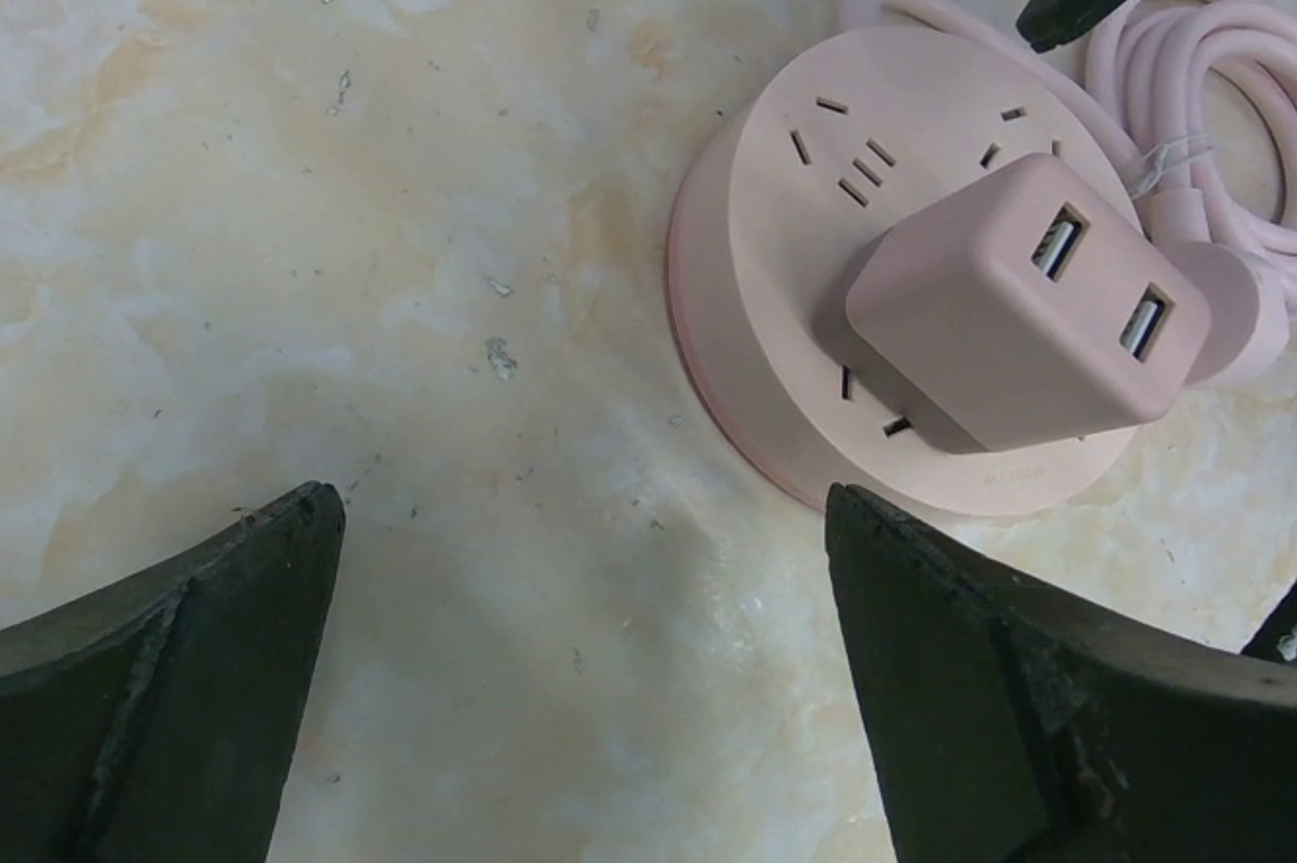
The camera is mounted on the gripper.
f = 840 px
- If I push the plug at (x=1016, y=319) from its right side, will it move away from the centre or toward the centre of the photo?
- Toward the centre.
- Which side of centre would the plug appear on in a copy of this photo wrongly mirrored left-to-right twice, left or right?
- Right.
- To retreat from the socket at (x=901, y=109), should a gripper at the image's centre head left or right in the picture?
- Left.
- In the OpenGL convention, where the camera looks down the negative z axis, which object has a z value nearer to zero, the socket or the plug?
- The plug.
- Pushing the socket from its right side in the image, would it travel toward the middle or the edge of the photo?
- The middle.
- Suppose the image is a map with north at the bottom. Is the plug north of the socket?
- Yes.
